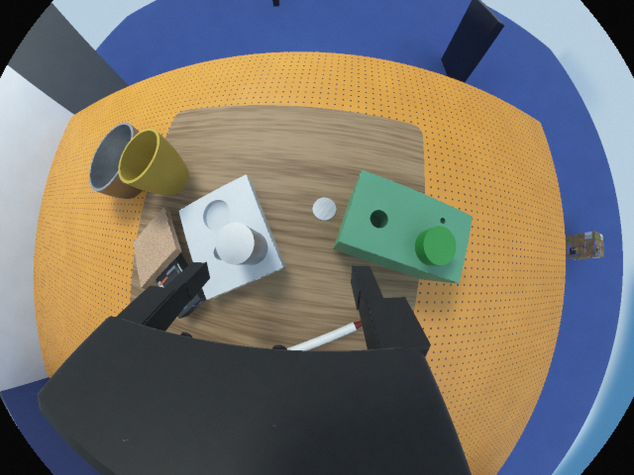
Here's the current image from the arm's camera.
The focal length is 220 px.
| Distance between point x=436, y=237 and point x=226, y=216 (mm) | 200 |
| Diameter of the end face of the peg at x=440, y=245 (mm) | 28 |
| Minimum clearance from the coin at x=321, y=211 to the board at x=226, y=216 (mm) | 49 |
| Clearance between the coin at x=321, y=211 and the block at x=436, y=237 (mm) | 9 |
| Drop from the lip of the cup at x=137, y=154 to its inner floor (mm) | 69 |
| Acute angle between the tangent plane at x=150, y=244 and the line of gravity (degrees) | 70 |
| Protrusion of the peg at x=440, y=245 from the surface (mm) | 15 |
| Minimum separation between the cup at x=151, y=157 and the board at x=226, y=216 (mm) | 29 |
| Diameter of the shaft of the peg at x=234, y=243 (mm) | 34 |
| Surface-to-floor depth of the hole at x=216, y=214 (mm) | 7 |
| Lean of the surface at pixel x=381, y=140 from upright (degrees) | 90 |
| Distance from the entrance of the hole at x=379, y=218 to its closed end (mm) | 23 |
